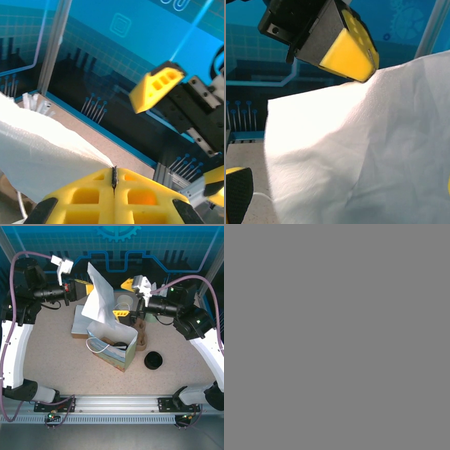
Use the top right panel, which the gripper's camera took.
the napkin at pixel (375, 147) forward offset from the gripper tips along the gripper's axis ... 7 cm.
